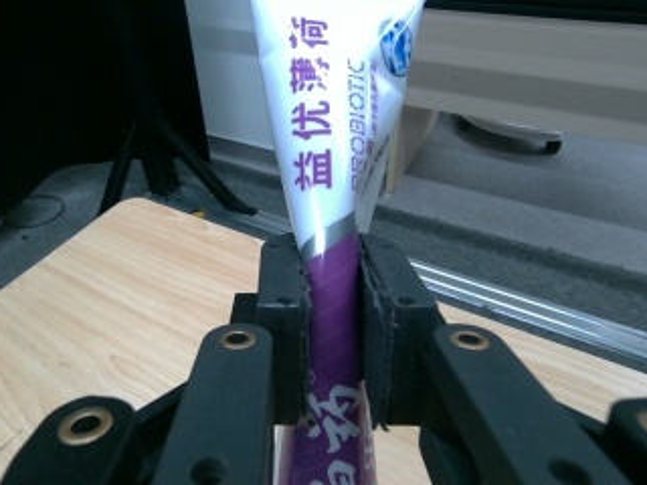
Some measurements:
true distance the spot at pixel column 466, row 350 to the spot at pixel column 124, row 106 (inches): 57.3
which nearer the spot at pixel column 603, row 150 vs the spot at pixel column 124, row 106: spot at pixel column 124, row 106
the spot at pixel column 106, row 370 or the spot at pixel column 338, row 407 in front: spot at pixel column 338, row 407
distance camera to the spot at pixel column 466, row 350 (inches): 2.7
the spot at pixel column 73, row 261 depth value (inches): 17.5
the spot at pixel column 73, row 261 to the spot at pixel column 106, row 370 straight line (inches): 6.1
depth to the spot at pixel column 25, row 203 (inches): 60.2
